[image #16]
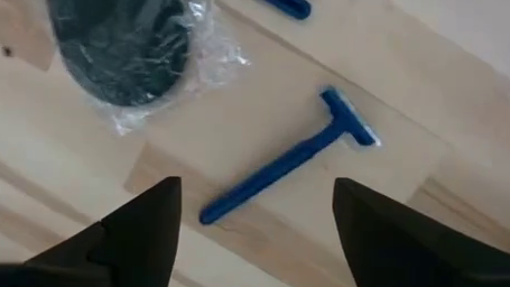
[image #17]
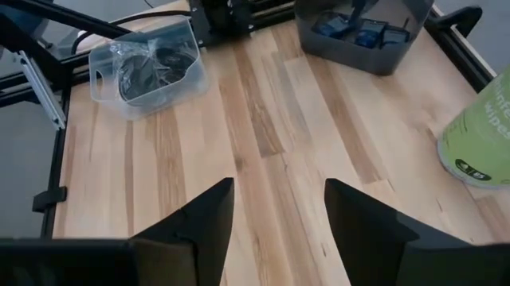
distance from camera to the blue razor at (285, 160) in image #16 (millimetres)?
215
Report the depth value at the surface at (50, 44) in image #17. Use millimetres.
536
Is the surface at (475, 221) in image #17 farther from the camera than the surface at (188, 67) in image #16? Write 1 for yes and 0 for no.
1
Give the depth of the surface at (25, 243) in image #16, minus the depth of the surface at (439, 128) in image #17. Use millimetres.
-144
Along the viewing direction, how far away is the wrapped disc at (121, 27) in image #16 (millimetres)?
194
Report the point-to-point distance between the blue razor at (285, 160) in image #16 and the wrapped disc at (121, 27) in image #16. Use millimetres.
119
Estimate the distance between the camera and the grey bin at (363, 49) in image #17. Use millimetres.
432
